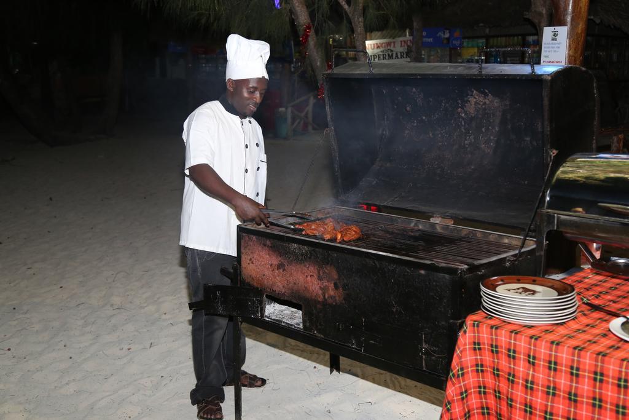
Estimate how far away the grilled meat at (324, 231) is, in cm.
316.8
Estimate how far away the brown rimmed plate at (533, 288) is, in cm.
229.5
